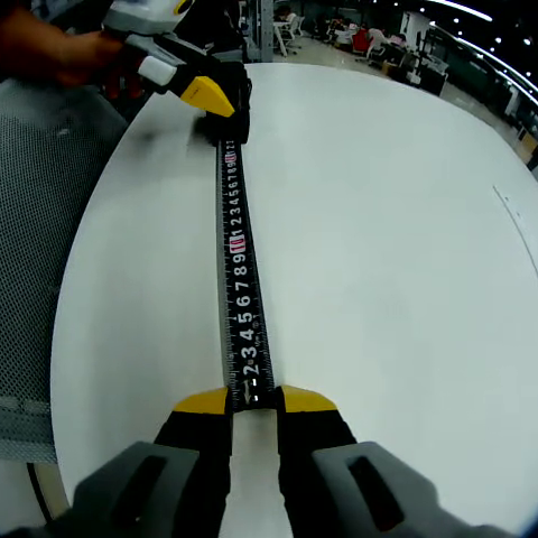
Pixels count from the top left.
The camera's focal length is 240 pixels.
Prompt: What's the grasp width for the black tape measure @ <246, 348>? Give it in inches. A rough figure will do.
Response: 1 inch

